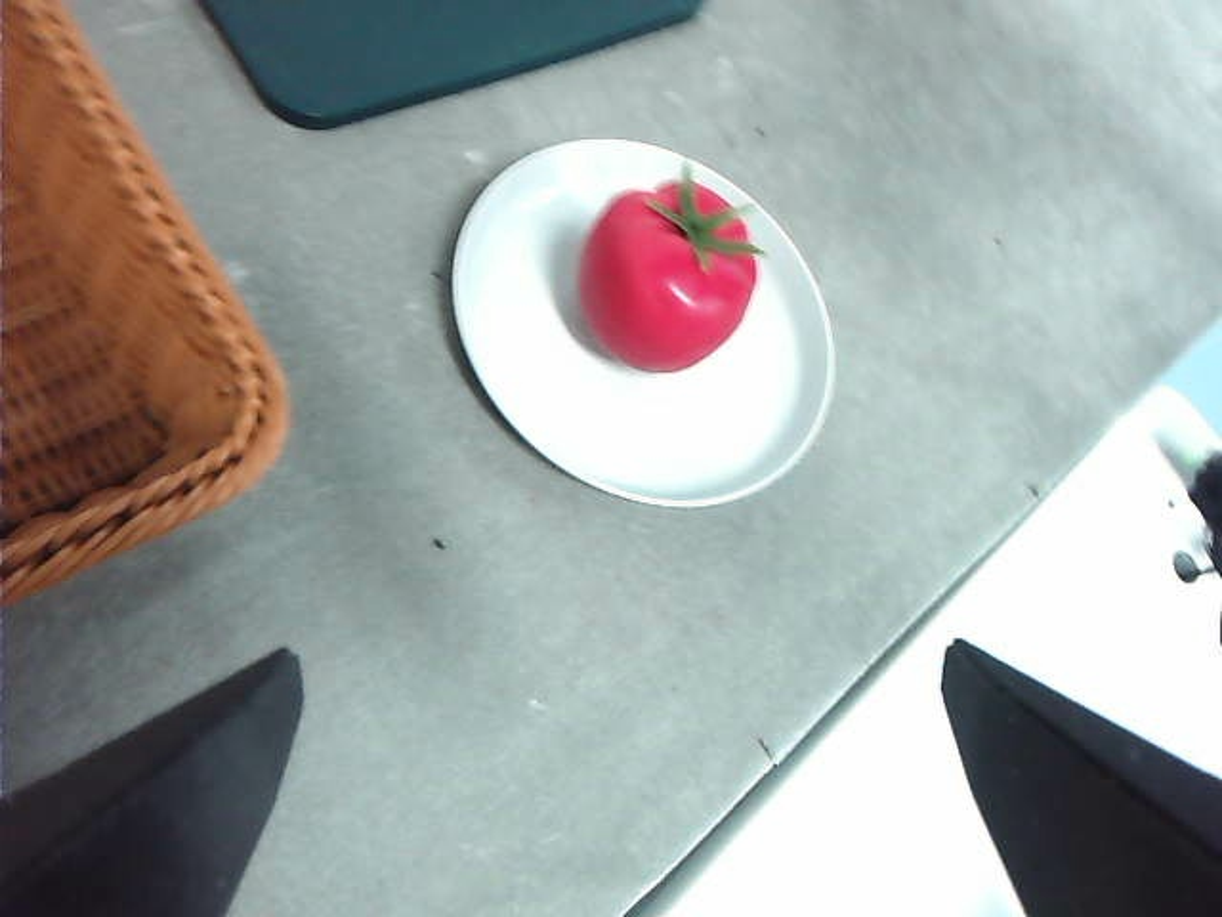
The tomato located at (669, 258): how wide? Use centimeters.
7.3 cm, roughly.
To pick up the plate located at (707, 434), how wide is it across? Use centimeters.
I'd estimate 19.0 cm.
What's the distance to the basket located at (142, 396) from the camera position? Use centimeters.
31.2 cm.
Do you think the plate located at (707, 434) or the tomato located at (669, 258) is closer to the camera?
The closer one is the tomato.
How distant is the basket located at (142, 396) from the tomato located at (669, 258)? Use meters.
Roughly 0.203 m.
